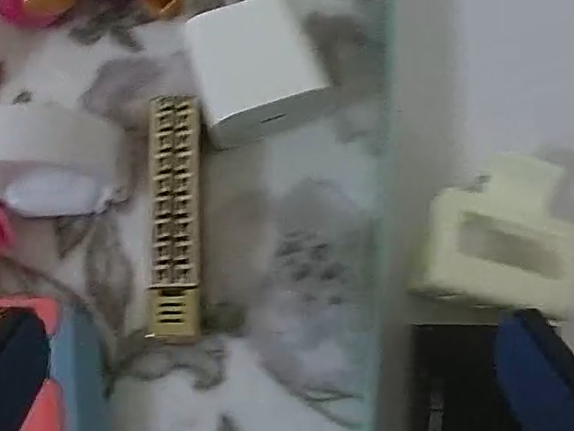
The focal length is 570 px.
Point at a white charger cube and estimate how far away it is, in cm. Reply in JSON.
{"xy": [258, 70], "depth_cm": 18.7}
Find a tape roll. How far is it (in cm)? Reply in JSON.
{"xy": [53, 161], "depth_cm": 16.0}
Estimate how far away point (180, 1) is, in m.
0.22
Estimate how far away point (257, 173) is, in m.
0.20
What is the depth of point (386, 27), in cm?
22.4
